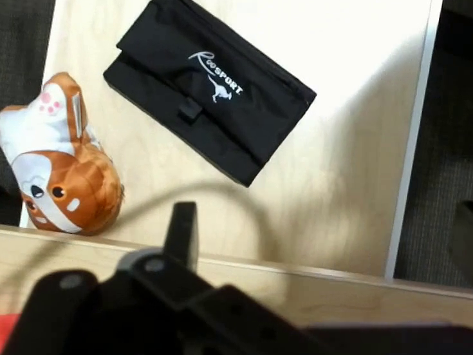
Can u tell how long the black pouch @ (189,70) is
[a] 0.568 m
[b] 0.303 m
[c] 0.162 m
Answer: [c]
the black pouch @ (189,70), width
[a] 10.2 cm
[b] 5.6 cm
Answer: [a]
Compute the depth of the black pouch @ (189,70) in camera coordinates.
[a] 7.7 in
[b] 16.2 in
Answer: [b]
